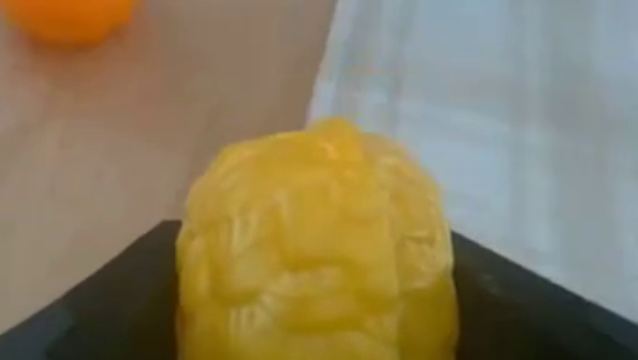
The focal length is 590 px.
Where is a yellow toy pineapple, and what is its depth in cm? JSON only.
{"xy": [313, 246], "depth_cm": 7.9}
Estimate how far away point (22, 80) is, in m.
0.184
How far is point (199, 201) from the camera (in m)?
0.091
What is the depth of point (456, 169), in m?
0.173
